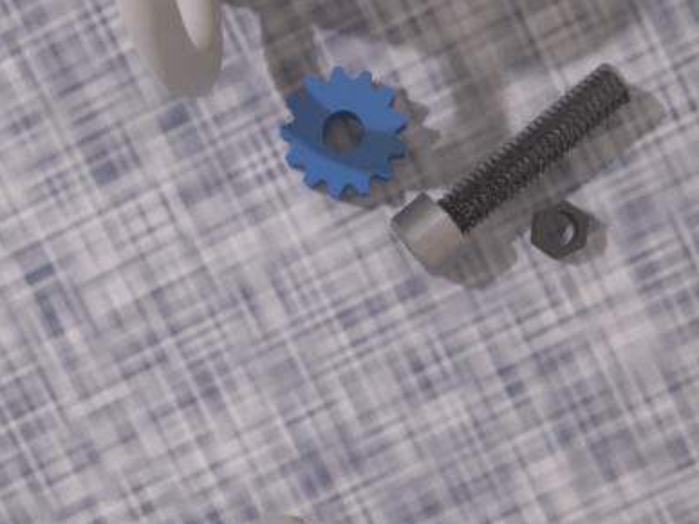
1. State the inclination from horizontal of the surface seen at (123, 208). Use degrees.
0 degrees
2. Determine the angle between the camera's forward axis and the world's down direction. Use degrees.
3 degrees
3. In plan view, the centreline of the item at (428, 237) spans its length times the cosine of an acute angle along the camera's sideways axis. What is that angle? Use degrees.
39 degrees
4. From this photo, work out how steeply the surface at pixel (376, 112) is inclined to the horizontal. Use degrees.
0 degrees
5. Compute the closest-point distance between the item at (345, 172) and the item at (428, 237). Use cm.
0.8cm
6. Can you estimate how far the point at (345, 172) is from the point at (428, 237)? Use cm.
2.7cm
